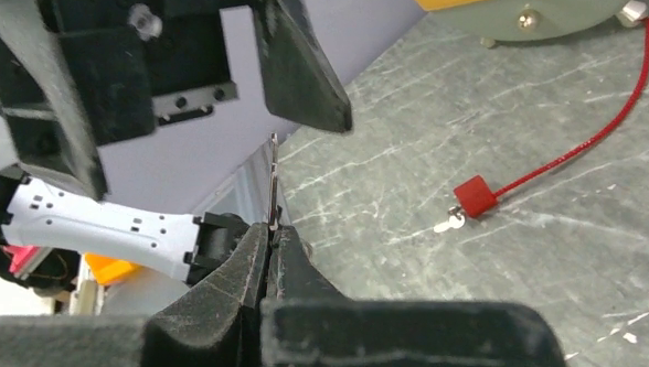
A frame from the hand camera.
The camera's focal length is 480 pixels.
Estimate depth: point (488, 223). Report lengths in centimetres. 48.7cm
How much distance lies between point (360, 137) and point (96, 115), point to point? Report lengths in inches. 19.8in
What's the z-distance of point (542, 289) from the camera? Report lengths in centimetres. 42.3cm
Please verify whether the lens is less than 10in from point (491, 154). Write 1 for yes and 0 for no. 0
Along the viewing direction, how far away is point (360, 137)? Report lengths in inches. 26.9in
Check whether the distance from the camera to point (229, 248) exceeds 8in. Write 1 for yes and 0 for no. 1
